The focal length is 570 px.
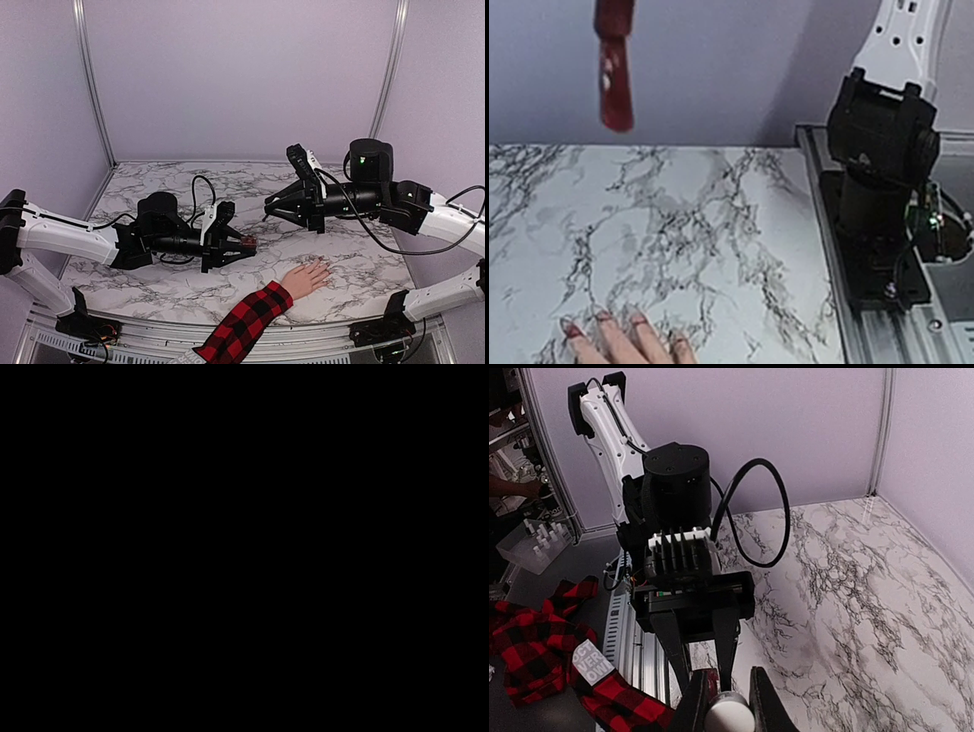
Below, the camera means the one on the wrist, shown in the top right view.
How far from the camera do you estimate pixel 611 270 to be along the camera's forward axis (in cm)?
46.4

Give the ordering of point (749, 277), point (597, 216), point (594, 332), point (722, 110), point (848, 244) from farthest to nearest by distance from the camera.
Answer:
1. point (722, 110)
2. point (597, 216)
3. point (848, 244)
4. point (749, 277)
5. point (594, 332)

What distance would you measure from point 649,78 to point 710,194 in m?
0.184

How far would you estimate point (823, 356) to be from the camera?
1.276 feet

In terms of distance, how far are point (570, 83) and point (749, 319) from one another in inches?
15.54

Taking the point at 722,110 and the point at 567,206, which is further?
the point at 722,110

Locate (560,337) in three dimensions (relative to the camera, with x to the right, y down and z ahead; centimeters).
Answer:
(-12.6, 11.5, 39.8)

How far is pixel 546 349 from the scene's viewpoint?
1.271 feet

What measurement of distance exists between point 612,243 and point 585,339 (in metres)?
0.140

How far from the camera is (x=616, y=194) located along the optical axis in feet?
1.838

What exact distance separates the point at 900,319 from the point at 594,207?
300 millimetres

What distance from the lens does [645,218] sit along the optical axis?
1.729ft

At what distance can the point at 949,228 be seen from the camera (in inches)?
20.59

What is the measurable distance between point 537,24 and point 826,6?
1.112 feet

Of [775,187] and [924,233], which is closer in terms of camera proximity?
[924,233]

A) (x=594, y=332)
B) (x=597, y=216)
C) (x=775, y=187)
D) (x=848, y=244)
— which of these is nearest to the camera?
(x=594, y=332)

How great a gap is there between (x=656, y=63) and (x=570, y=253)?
0.888 feet

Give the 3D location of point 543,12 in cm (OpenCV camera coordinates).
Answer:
(-22.0, -19.8, 62.3)

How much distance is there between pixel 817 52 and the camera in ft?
2.133

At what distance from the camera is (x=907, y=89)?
41.3 cm

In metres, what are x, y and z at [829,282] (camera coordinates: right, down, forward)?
(0.082, 0.083, 0.464)

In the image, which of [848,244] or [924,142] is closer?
[924,142]

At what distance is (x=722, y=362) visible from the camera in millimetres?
384
